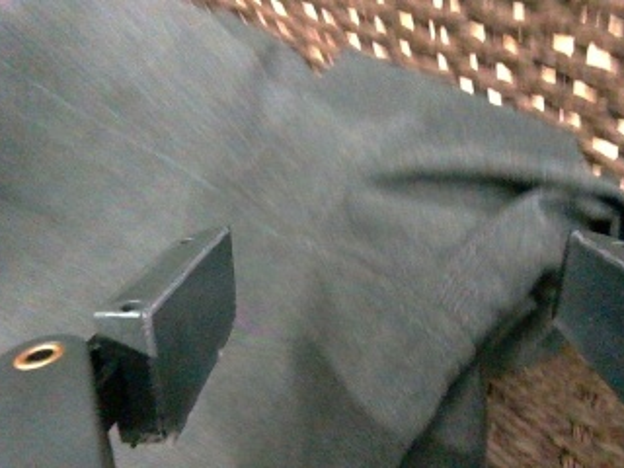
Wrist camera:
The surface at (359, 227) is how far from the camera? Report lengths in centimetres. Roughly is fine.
12 centimetres
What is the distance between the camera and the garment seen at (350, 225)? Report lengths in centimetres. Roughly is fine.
12 centimetres
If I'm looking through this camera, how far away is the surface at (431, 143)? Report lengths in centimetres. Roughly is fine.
14 centimetres
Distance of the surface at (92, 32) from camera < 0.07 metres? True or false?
false
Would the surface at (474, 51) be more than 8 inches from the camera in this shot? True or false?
false
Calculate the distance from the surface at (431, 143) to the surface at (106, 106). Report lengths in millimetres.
109 millimetres
